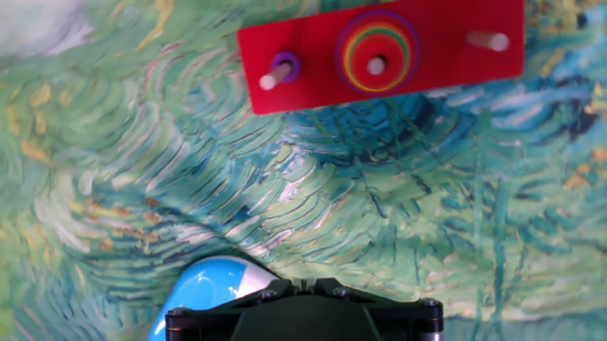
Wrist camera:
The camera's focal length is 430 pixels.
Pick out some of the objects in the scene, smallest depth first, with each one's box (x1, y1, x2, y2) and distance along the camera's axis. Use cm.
- colorful stacking ring: [336, 11, 419, 96], 23.7 cm
- red peg board: [237, 0, 524, 115], 27.0 cm
- purple ring: [270, 52, 302, 83], 27.9 cm
- blue and white object: [147, 257, 278, 341], 35.5 cm

